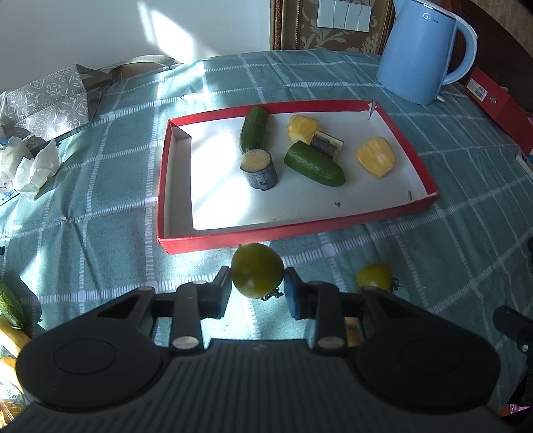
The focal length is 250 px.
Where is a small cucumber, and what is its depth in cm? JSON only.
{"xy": [254, 124], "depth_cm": 29.8}
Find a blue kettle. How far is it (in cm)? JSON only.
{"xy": [417, 53], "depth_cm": 34.4}
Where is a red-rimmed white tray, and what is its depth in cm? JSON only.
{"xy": [208, 206], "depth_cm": 26.7}
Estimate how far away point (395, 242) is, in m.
0.25
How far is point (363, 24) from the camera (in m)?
0.52
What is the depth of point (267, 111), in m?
0.33
